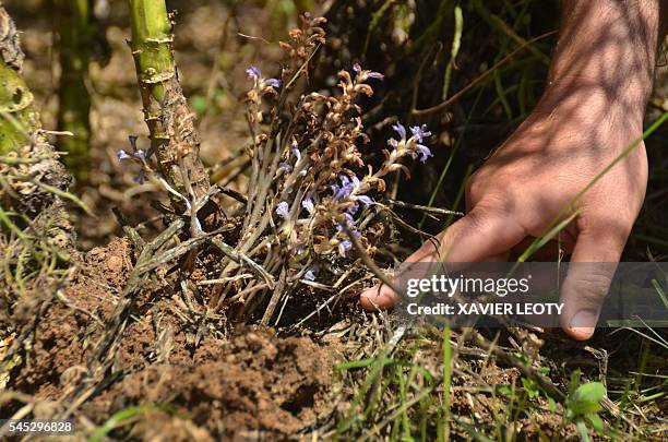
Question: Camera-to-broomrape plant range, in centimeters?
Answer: 59.8

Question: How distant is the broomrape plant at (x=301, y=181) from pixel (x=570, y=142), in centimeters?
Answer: 17.6

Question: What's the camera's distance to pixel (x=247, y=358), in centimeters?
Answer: 52.1

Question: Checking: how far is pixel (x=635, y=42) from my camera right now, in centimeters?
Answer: 66.0

